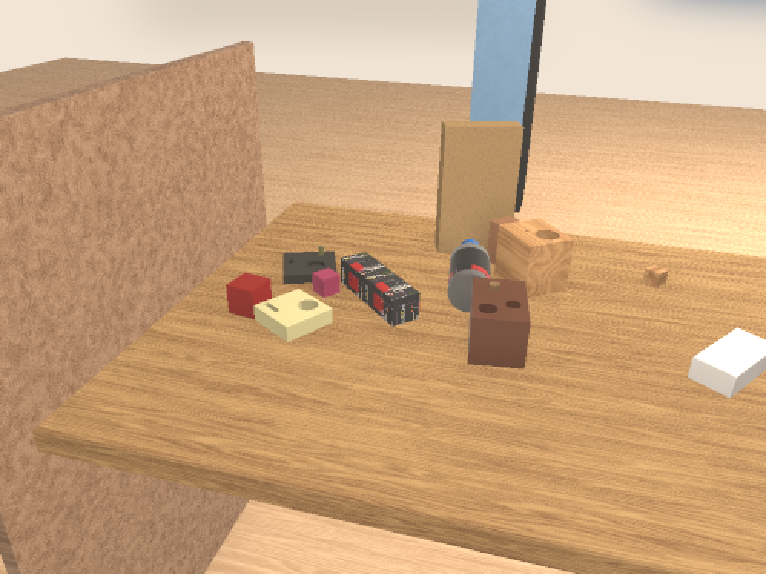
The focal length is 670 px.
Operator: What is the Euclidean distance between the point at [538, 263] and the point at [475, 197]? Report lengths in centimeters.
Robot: 16.3 cm
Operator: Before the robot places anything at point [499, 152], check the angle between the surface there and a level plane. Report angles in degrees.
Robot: 90 degrees
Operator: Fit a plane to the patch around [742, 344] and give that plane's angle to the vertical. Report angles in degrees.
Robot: 90 degrees
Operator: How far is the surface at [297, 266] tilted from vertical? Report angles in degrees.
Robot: 90 degrees
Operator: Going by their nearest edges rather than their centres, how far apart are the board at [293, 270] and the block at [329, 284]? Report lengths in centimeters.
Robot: 0.8 cm
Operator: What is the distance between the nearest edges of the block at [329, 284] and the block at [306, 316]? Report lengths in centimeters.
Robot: 3.2 cm
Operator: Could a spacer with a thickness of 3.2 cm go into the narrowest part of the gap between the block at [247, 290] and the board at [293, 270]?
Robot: yes
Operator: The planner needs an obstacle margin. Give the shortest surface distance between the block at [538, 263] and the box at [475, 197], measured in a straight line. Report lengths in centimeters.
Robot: 5.7 cm
